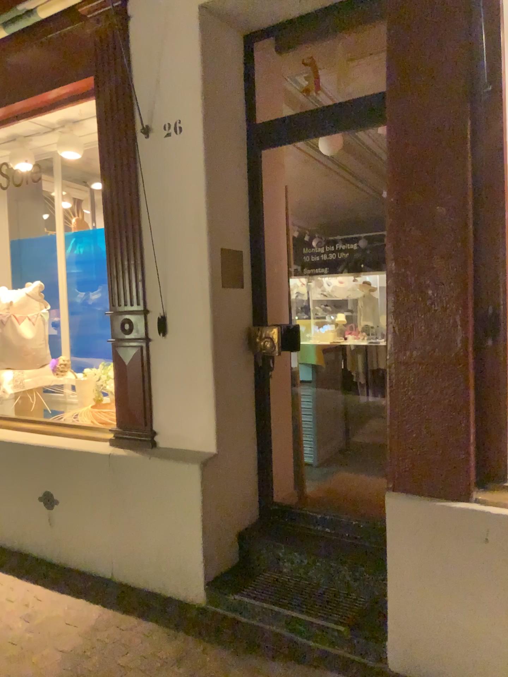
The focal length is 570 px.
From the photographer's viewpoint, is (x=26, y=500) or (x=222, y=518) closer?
(x=222, y=518)

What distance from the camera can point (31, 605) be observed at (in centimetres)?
277

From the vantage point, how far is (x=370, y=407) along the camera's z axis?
4.92 meters

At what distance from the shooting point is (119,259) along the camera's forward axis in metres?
3.12

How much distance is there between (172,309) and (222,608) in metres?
1.45

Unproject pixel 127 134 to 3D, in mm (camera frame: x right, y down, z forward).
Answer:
(-672, -1047, 3018)

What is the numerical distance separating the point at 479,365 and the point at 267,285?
1407 mm

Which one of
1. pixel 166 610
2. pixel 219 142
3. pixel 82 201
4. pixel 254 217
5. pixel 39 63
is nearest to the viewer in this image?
pixel 166 610

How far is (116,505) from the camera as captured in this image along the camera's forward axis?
303 cm

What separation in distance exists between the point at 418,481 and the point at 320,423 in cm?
261

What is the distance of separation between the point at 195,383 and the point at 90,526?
1.06 metres

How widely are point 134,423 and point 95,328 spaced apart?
157 centimetres

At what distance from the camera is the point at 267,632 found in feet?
8.01

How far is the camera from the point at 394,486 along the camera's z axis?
85.9 inches

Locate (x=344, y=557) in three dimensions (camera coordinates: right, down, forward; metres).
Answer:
(0.43, 1.08, 2.69)

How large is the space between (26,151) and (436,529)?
3.85 meters

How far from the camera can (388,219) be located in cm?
219

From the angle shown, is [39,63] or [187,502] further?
[39,63]

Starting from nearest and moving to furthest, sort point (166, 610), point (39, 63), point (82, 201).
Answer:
point (166, 610) < point (39, 63) < point (82, 201)

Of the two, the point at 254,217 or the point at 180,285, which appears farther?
the point at 254,217

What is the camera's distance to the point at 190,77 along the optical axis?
111 inches

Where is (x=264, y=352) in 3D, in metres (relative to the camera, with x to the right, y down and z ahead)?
(0.06, 0.11, 3.07)

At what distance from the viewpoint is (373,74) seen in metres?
3.63
